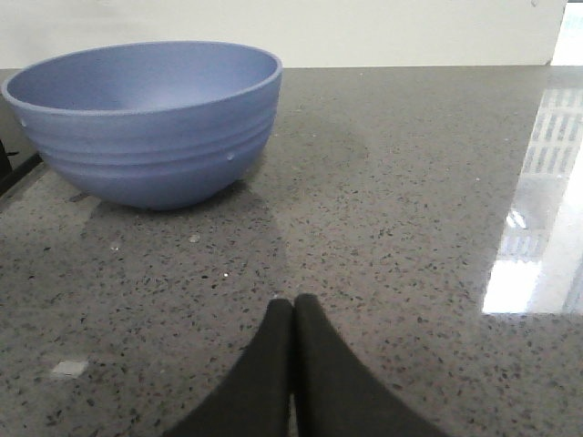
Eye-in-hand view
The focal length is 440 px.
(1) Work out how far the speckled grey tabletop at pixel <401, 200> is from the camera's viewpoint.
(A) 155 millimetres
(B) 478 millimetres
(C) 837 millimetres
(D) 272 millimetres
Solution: (D) 272 millimetres
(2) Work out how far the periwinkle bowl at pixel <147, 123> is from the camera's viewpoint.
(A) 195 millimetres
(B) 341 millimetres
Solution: (A) 195 millimetres
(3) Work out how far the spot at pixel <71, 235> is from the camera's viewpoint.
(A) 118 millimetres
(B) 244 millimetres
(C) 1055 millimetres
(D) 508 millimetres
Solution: (B) 244 millimetres
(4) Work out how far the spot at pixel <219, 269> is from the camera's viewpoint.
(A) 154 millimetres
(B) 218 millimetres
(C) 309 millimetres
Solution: (B) 218 millimetres
